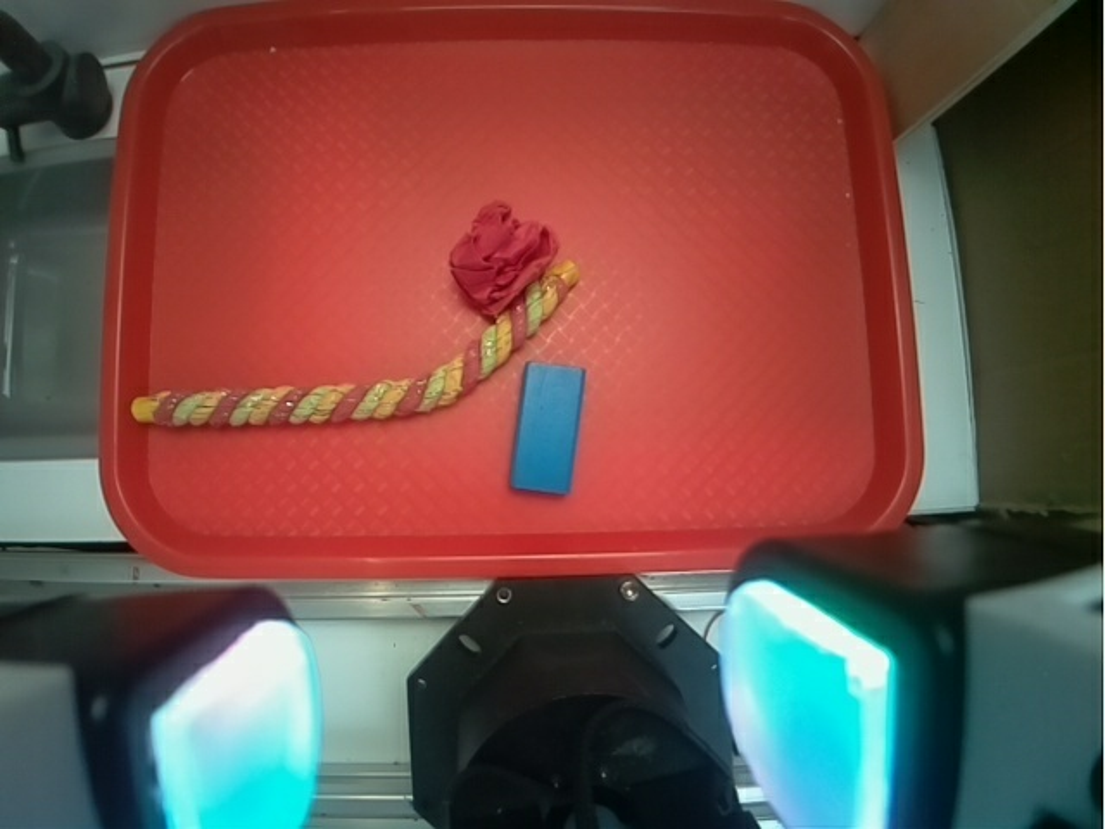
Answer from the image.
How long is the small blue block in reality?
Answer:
Around 6.0 cm
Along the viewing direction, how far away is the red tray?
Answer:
Around 28.7 cm
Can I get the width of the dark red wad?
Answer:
Around 4.5 cm
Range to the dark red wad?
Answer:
Around 25.5 cm
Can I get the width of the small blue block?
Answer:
Around 3.0 cm
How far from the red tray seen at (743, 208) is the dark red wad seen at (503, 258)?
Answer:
Around 13.1 cm
